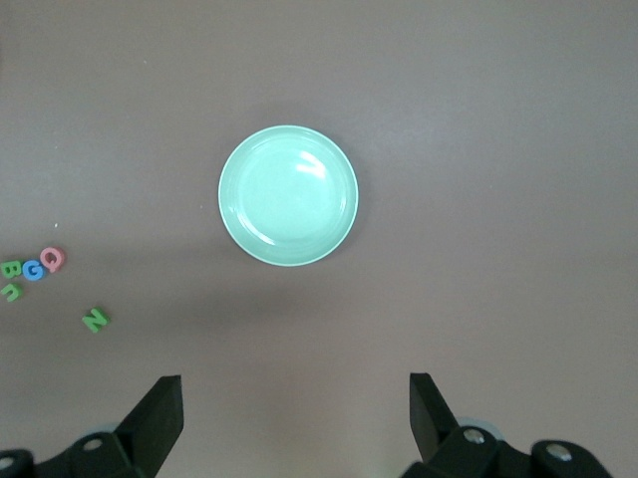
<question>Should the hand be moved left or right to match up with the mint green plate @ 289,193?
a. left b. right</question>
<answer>a. left</answer>
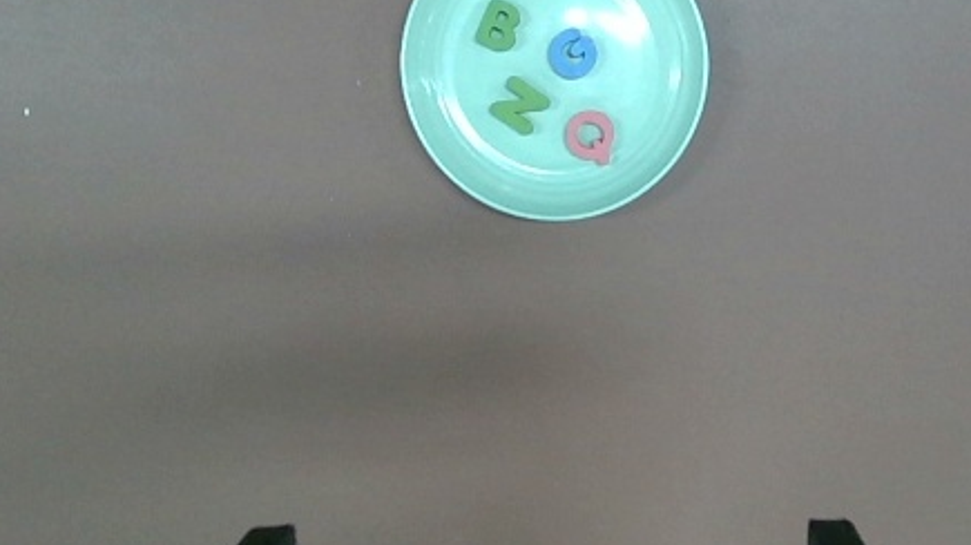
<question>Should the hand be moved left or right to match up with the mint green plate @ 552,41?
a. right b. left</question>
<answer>b. left</answer>
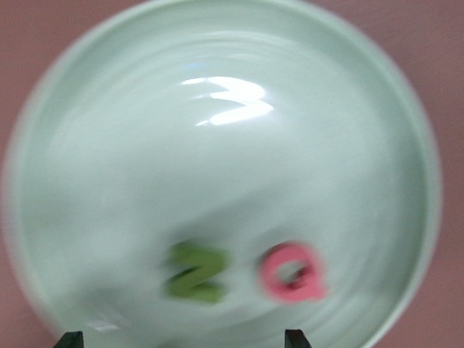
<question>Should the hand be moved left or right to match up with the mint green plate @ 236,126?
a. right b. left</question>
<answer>a. right</answer>
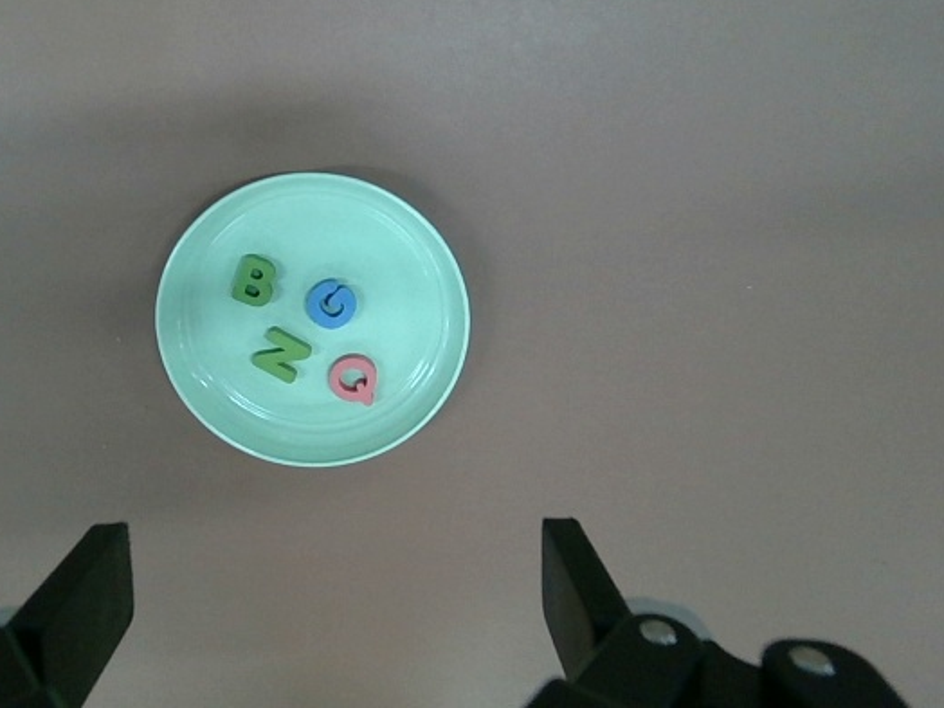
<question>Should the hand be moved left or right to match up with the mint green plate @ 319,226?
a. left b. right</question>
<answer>a. left</answer>
